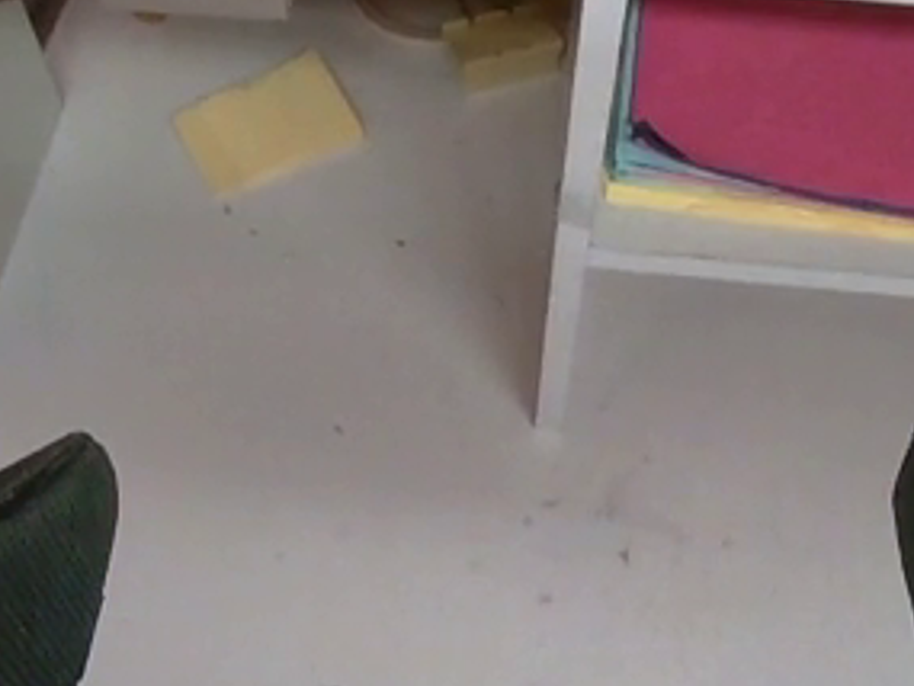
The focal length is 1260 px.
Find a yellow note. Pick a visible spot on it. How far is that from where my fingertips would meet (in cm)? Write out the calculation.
Where the fingertips would meet: pixel (501, 463), depth ≈ 14.9 cm
Yellow note: pixel (277, 123), depth ≈ 58.2 cm
Ahead = object depth - fingertip depth = 58.2 - 14.9 = 43.3 cm
Right of the fingertips ≈ -10.9 cm
Down from the fingertips ≈ -10.5 cm
Total distance = √(ahead² + right² + down²) = √(43.3² + (-10.9)² + (-10.5)²) = 45.9 cm
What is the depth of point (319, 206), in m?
0.564
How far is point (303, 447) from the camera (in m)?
0.500
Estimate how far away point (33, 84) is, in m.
0.550
